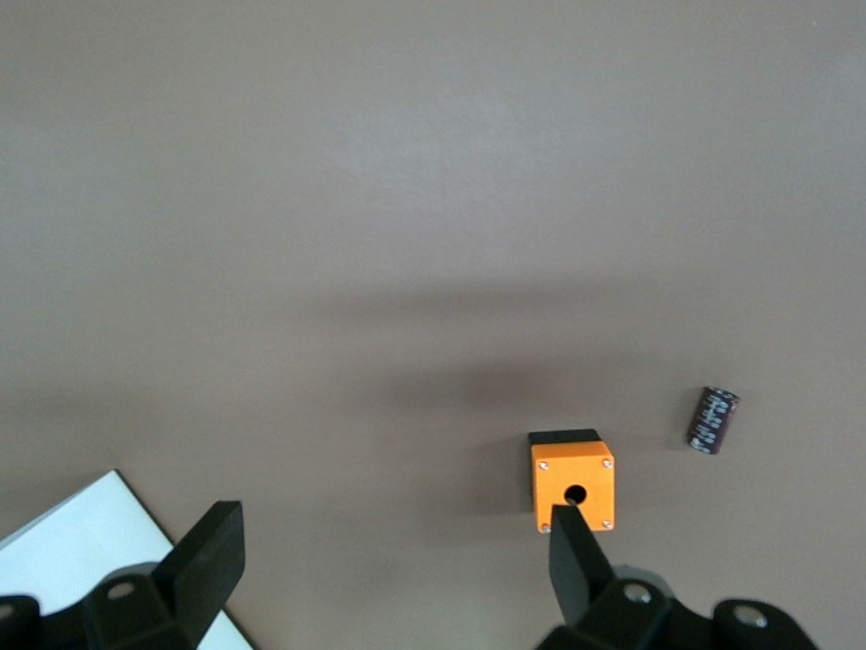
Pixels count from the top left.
1. how far ahead along the gripper direction is the orange box at (573, 461)
Give it in cm.
30.9 cm
2. What's the horizontal offset of the orange box at (573, 461) from the tool tip in this view, in cm?
right 14.0 cm
